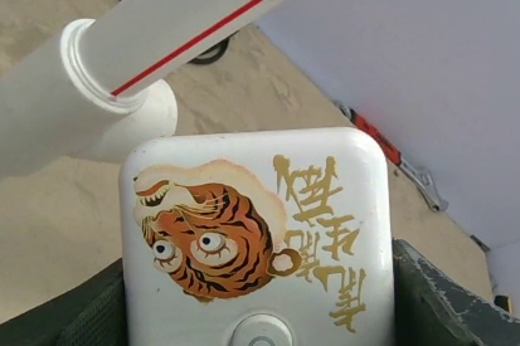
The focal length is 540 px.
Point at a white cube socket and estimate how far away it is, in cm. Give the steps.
Pixel: (258, 263)
Endpoints: (125, 274), (390, 259)
Apparent size = sqrt((390 - 125)**2 + (274 - 259)**2) = 265 px
Real size ~ 5.3 cm
Depth = focal length * real size / apparent size = 540 * 5.3 / 265 = 10.8 cm
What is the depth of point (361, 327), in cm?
10.8
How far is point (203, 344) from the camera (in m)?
0.106
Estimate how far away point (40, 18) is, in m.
0.382
